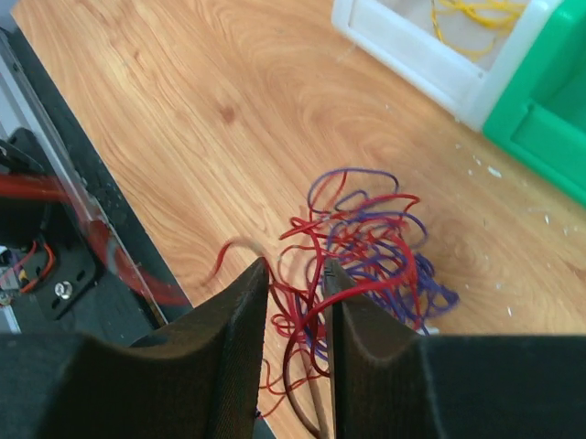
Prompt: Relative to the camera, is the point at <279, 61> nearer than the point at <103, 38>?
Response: yep

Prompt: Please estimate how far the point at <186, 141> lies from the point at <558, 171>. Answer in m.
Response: 0.263 m

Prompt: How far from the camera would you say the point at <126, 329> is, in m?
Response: 0.320 m

